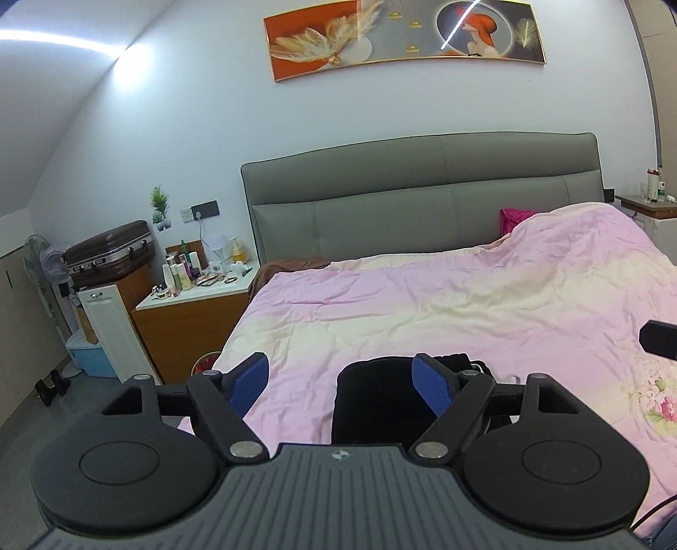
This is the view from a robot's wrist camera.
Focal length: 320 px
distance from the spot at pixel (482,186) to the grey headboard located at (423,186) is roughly 0.28 meters
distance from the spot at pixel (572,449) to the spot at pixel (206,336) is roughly 1.54 meters
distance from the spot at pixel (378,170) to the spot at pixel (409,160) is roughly 0.15 meters
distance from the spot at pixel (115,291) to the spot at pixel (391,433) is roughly 1.56 meters
